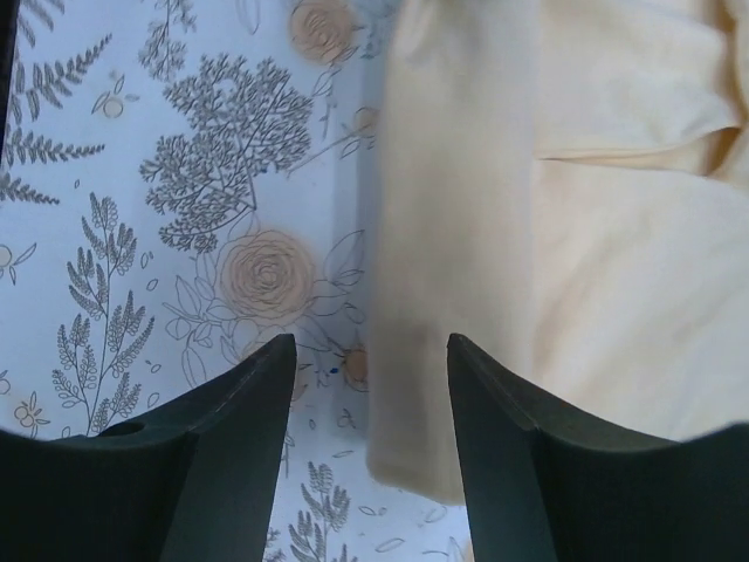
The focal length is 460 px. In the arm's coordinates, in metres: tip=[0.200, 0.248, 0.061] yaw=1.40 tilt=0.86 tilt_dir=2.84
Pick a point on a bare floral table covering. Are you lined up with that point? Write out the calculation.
Bare floral table covering: at (189, 175)
Where the gripper would land if it went straight down: (355, 327)
Offset right in the image ~ -0.068 m
Offset up in the image ~ 0.063 m
Image right, in the arm's axes = (cos(yaw), sin(yaw)) = (cos(1.40), sin(1.40)) = (0.170, 0.985)
Image up, in the arm's axes = (-sin(yaw), cos(yaw)) = (-0.985, 0.170)
Move = offset right * image right + offset up * image up = -0.068 * (0.170, 0.985) + 0.063 * (-0.985, 0.170) = (-0.074, -0.056) m
Target = tip + move = (0.200, 0.248) + (-0.074, -0.056) = (0.126, 0.192) m
Distance to move = sqrt((-0.074)**2 + (-0.056)**2) = 0.093 m
Lined up (within 0.02 m)? 0.093 >= 0.02, so no
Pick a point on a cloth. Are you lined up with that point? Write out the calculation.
Cloth: at (565, 225)
Where the gripper would land if it went straight down: (355, 327)
Offset right in the image ~ 0.092 m
Offset up in the image ~ 0.044 m
Image right, in the arm's axes = (cos(yaw), sin(yaw)) = (cos(1.40), sin(1.40)) = (0.170, 0.985)
Image up, in the arm's axes = (-sin(yaw), cos(yaw)) = (-0.985, 0.170)
Move = offset right * image right + offset up * image up = 0.092 * (0.170, 0.985) + 0.044 * (-0.985, 0.170) = (-0.028, 0.098) m
Target = tip + move = (0.200, 0.248) + (-0.028, 0.098) = (0.172, 0.346) m
Distance to move = sqrt((-0.028)**2 + 0.098**2) = 0.102 m
Lined up (within 0.02 m)? 0.102 >= 0.02, so no
